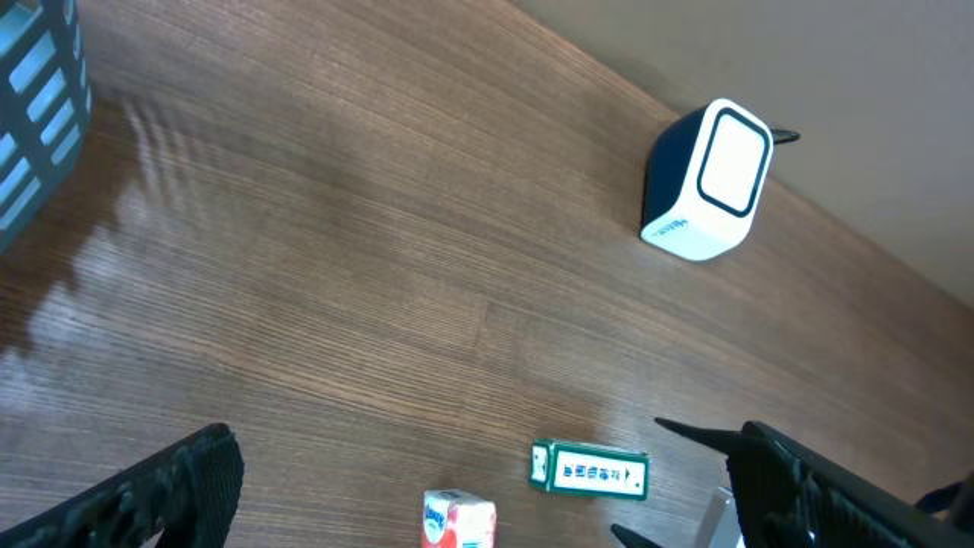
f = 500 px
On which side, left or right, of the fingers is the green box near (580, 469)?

right

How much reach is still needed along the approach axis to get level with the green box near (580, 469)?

182 millimetres

